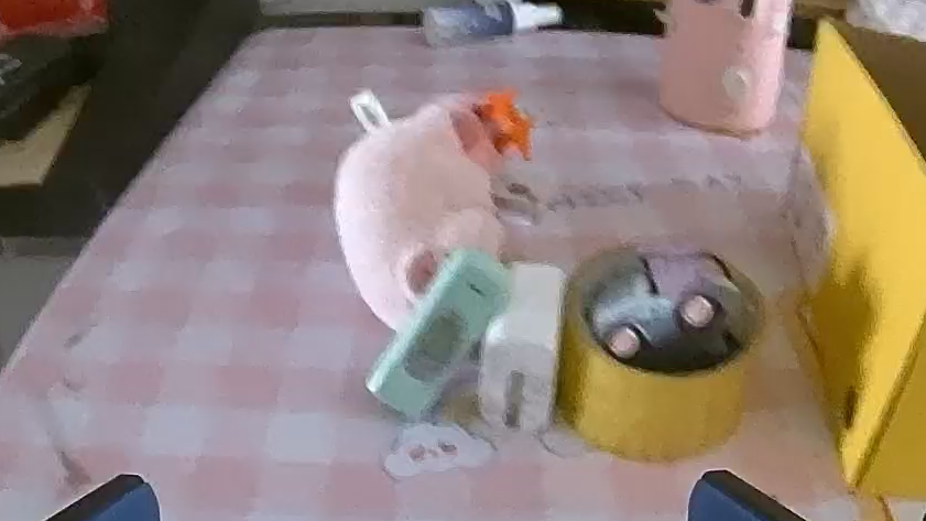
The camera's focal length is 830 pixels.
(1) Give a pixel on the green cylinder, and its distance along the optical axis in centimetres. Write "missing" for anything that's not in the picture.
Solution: missing
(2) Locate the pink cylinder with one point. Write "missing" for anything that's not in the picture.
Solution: <727, 8>
